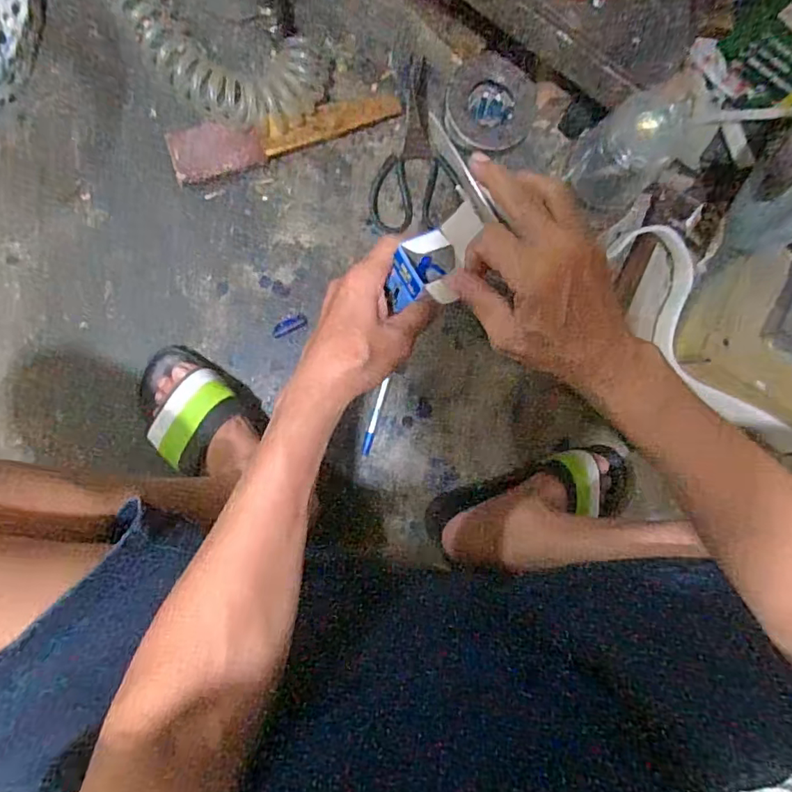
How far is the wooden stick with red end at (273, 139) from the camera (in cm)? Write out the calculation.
Edge pixels: (171, 161), (396, 98)
Physical size ≈ 27.0 cm
Size in the image = √((396 - 171)² + (161 - 98)²) = 234 px
Focal length ≈ 540 px
Distance from the camera = focal length · physical size / size in the image = 540 · 27.0 / 234 = 62.3 cm
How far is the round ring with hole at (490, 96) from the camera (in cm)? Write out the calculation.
Edge pixels: (490, 51), (490, 153)
Physical size ≈ 12.3 cm
Size in the image = 153 - 51 = 102 px
Distance from the camera = focal length · physical size / size in the image = 540 · 12.3 / 102 = 65.1 cm
